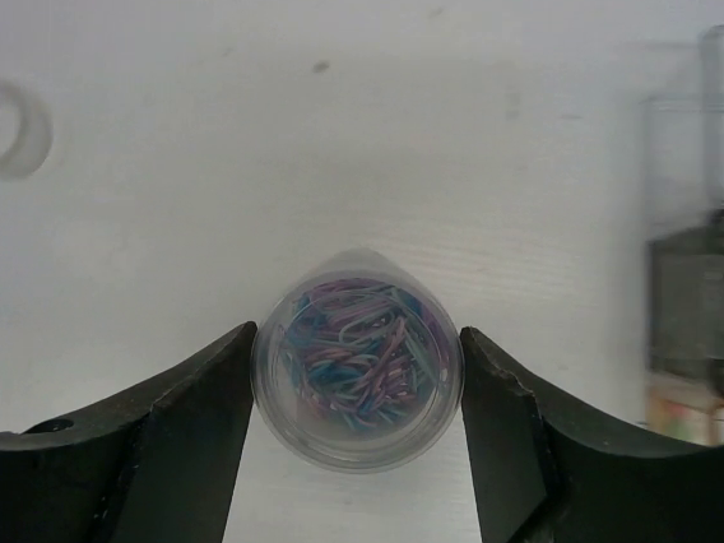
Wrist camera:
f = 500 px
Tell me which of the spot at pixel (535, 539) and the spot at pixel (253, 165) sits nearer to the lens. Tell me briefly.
The spot at pixel (535, 539), it seems.
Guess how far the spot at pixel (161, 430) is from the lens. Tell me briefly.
The camera is 8.3 cm from the spot at pixel (161, 430).
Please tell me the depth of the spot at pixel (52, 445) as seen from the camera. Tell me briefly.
It's about 6.2 cm away.
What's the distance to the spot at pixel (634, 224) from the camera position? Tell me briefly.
The depth is 27.1 cm.
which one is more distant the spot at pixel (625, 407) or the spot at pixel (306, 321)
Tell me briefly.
The spot at pixel (625, 407) is farther.
